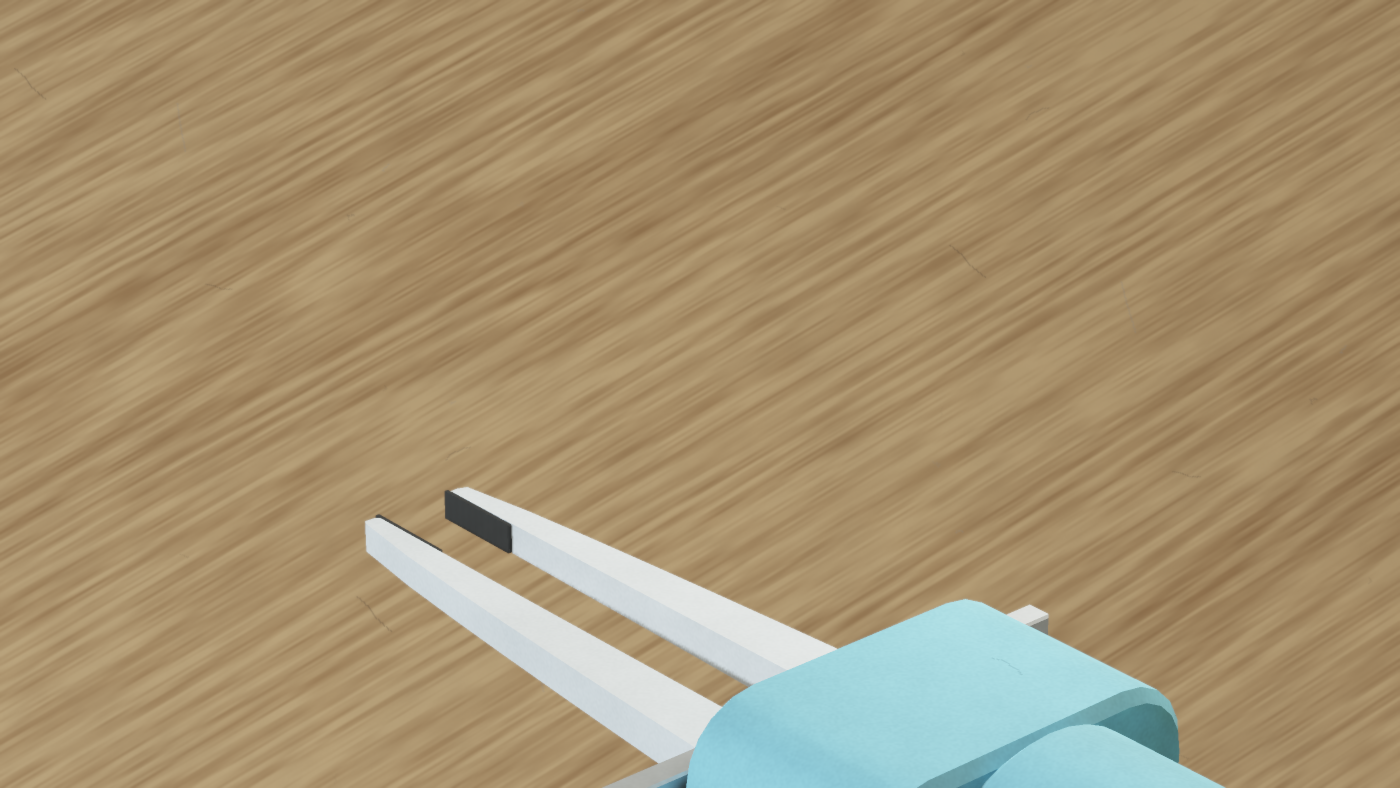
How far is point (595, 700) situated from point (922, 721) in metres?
0.081

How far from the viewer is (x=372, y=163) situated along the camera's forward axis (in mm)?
1936

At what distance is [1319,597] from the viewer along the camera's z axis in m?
1.832

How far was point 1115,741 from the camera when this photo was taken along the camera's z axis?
0.616 meters

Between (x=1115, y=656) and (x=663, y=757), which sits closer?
(x=663, y=757)

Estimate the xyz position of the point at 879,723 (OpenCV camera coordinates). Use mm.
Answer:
(31, 56, 624)

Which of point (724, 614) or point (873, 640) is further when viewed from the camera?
point (724, 614)

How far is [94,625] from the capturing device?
1831 millimetres

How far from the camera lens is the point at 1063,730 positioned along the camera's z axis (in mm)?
617

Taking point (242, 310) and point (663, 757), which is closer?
point (663, 757)

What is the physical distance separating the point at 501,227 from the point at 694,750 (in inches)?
51.15

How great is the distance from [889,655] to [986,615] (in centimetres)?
2.4

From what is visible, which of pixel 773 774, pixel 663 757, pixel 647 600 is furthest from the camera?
pixel 647 600

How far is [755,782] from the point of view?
0.621 metres

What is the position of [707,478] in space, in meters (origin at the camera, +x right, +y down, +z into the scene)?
(0.004, 0.043, 1.861)

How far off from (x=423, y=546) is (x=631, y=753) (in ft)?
3.541

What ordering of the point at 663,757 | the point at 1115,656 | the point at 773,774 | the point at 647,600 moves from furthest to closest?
the point at 1115,656 → the point at 647,600 → the point at 663,757 → the point at 773,774

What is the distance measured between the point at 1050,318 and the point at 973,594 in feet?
0.524

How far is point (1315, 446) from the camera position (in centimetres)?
186.5

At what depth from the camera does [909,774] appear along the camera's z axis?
609 mm

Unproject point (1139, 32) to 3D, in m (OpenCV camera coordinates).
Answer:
(0.237, -0.195, 1.964)

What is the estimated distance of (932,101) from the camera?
1948mm
